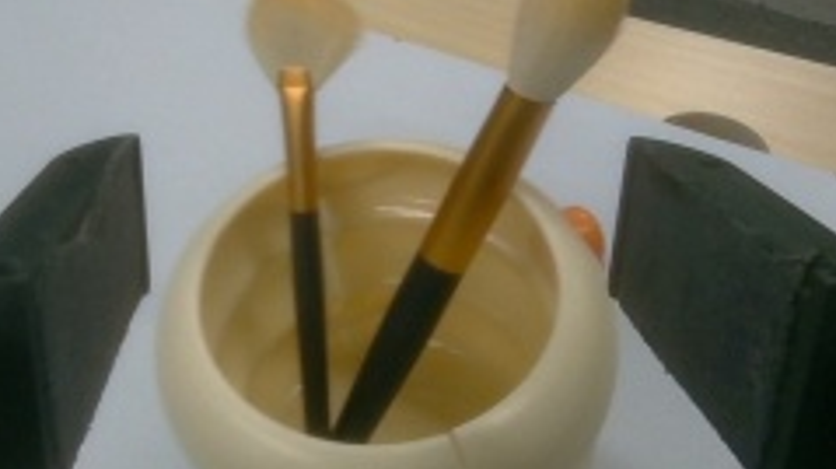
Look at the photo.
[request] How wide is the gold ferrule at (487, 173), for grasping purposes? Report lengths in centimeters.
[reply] It's about 1.2 cm across.
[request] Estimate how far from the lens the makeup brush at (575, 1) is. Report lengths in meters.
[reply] That's 0.153 m.
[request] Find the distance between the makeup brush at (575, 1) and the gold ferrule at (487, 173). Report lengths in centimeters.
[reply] approx 4.1 cm
